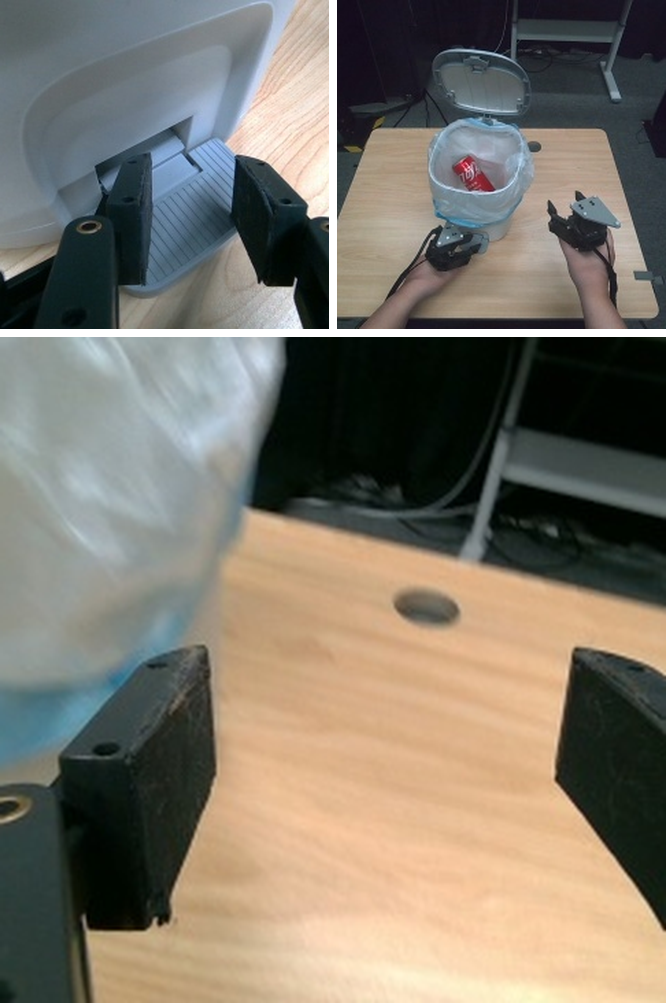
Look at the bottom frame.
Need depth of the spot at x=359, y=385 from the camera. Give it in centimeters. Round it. approx. 186 centimeters
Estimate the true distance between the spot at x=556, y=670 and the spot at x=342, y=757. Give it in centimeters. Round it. approx. 17 centimeters
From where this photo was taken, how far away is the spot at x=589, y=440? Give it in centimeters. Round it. approx. 167 centimeters
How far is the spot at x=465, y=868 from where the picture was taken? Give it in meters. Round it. approx. 0.28 meters
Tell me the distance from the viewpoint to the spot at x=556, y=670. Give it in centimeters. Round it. approx. 40 centimeters
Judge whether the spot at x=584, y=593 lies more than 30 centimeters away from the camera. yes
